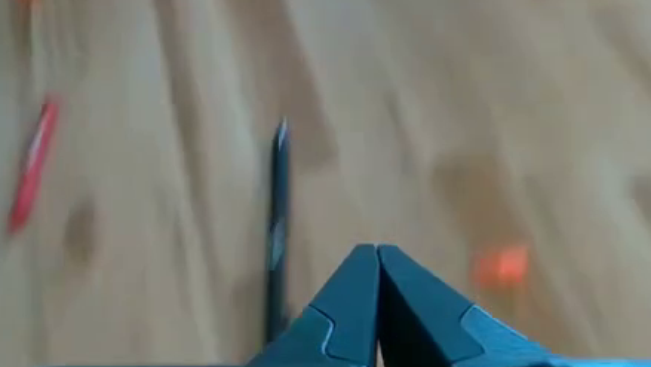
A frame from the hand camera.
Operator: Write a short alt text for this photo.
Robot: A dark gripper above a wooden surface with a few small, blurry objects on it.
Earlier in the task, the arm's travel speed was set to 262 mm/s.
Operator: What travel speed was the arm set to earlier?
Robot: The arm's travel speed was set to 262 mm/s.
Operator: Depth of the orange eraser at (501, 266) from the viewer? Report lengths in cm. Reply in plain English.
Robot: Roughly 23.5 centimeters.
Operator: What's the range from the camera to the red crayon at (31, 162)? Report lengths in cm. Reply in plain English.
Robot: That's 28.4 centimeters.
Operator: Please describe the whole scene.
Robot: The view looks down on a light wooden surface with wavy grain and darker patches. A dark, pen-like object lies near the middle, with a slim red object at the left and a small orange-red piece at the right. The dark blue-black fingers of a gripper come in from the bottom edge, and the picture is somewhat blurry.
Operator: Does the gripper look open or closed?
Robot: Closed, or very nearly so.
